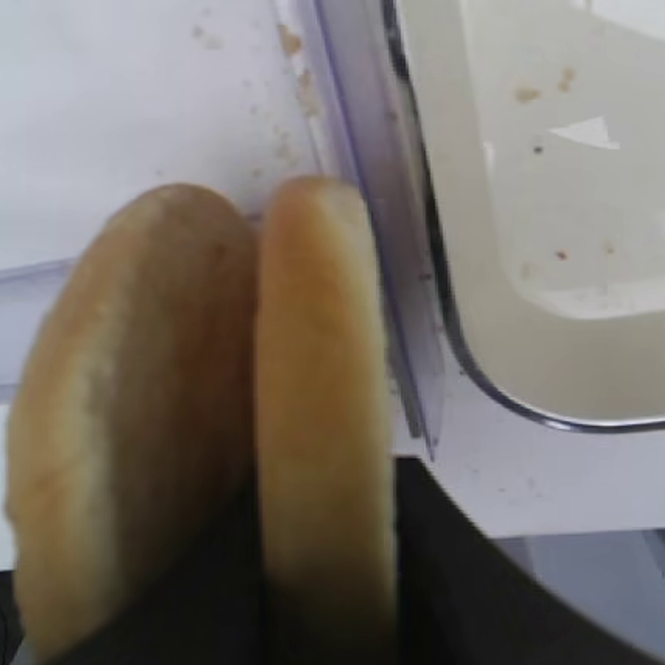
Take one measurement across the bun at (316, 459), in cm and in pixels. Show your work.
True span ≈ 1.4 cm
Edges: (257, 462), (391, 456)
Span in the image = √((391 - 257)² + (462 - 456)²) = 134 px
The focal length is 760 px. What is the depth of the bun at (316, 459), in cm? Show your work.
Distance = focal length × true span / span in the image = 760 × 1.4 / 134 = 7.9 cm
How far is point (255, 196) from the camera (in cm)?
15.8
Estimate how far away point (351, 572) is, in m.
0.080
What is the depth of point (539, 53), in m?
0.134
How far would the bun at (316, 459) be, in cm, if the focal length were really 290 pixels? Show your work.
Distance = focal length × true span / span in the image = 290 × 1.4 / 134 = 3.0 cm
